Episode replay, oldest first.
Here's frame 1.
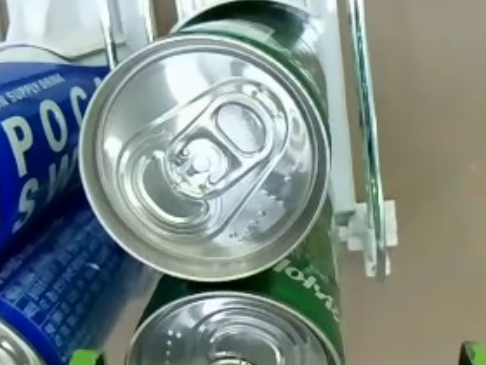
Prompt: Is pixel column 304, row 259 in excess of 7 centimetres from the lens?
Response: yes

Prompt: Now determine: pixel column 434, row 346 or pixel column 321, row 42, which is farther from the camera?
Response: pixel column 434, row 346

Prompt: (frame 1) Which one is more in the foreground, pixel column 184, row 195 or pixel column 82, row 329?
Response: pixel column 184, row 195

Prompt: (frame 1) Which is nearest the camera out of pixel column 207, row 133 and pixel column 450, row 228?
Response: pixel column 207, row 133

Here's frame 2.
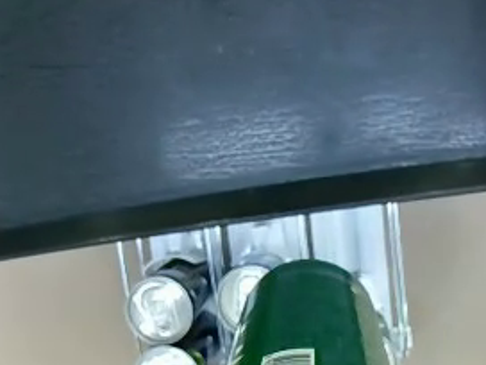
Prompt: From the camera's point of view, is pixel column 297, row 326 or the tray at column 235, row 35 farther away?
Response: the tray at column 235, row 35

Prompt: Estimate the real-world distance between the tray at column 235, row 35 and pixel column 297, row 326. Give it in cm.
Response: about 26.3 centimetres

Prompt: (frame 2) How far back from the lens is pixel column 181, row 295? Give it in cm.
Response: about 47.3 centimetres

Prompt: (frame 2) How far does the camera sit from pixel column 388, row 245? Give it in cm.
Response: about 57.2 centimetres

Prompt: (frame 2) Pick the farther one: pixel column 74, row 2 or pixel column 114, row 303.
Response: pixel column 114, row 303

